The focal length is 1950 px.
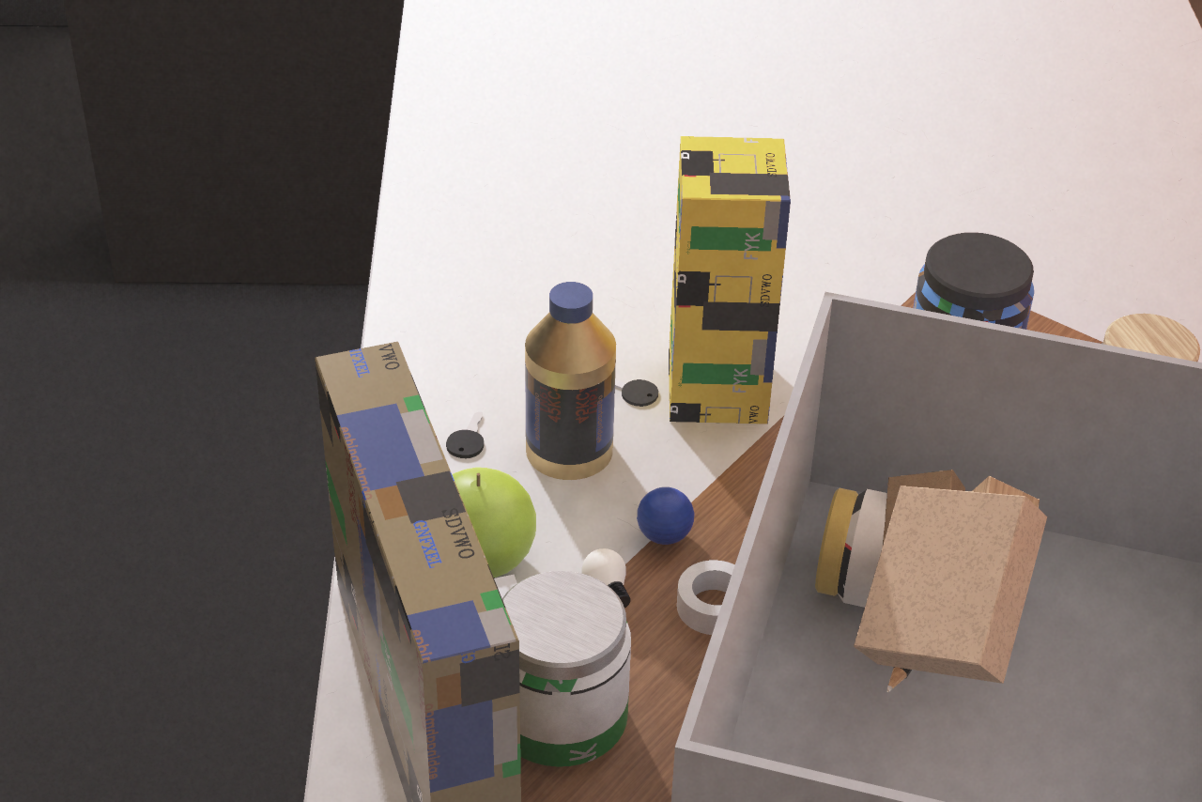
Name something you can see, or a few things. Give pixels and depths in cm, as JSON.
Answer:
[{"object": "key", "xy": [467, 439], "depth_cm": 142.7}, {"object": "box", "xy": [951, 582], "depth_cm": 113.8}]

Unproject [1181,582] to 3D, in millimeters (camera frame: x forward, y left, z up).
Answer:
(1332, -397, -124)

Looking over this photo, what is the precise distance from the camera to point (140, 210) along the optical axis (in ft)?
8.451

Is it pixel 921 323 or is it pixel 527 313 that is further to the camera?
pixel 527 313

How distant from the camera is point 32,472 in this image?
2373 millimetres

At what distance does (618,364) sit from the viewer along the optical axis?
1500 millimetres

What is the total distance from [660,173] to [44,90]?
1631 mm

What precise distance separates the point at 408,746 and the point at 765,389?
17.15 inches

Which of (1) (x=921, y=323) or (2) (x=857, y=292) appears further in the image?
(2) (x=857, y=292)

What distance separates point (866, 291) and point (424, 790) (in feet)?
2.137

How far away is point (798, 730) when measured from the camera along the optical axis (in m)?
1.229

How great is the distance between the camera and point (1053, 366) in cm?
127.5

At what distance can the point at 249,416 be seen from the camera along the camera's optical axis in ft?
8.065

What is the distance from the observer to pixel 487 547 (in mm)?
1282

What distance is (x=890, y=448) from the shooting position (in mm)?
1359

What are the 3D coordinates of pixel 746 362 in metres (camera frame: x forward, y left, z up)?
(1.412, -0.105, 0.028)

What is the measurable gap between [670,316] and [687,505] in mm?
251

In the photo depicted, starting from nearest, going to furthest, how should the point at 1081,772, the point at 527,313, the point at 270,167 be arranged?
the point at 1081,772, the point at 527,313, the point at 270,167
